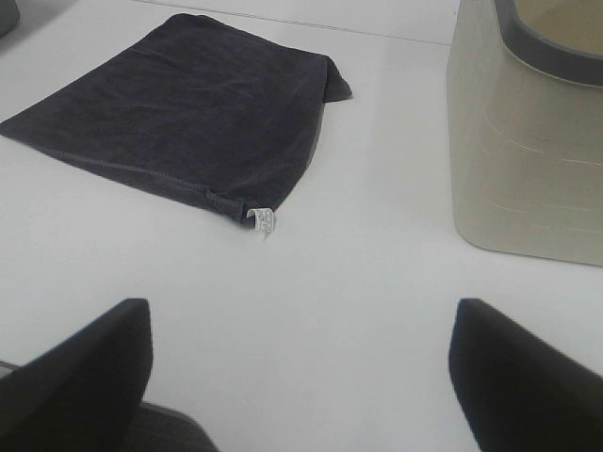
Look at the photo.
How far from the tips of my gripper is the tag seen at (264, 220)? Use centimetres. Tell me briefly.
The separation between the fingertips and the tag seen at (264, 220) measures 31.9cm.
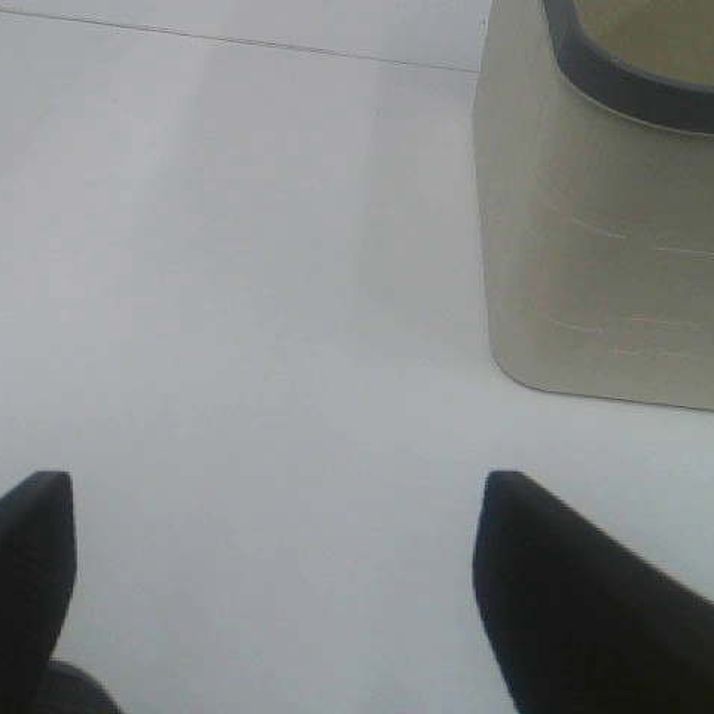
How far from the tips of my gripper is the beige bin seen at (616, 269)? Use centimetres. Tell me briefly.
The separation between the fingertips and the beige bin seen at (616, 269) measures 28.7cm.
